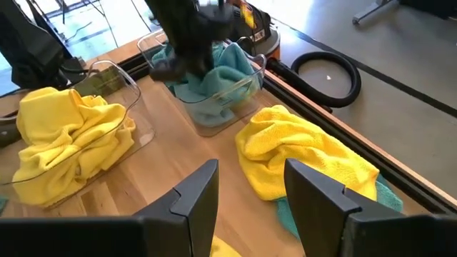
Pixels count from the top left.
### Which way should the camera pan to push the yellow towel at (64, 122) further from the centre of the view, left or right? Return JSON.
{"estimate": "right"}

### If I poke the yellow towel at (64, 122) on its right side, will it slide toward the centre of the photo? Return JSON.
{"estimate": "no"}

